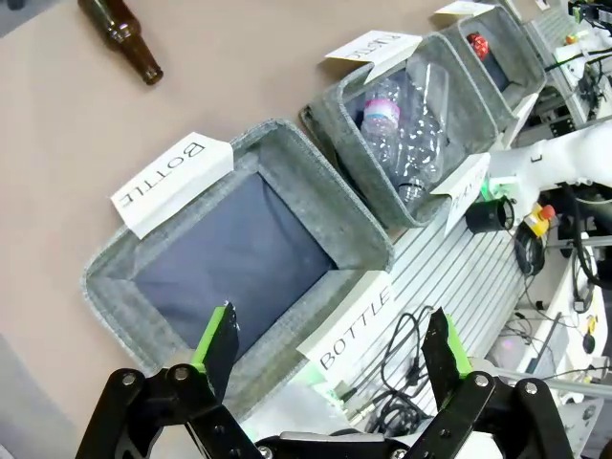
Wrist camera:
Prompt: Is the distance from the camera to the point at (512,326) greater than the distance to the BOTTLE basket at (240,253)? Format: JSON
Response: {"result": true}

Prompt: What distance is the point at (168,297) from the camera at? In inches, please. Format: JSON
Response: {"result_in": 15.2}

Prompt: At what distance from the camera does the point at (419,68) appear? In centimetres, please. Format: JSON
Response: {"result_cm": 52.3}

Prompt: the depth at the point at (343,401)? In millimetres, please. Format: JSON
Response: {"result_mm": 580}

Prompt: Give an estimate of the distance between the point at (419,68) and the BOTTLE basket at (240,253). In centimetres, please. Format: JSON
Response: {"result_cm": 42.3}

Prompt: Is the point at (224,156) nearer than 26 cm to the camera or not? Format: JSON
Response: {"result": false}

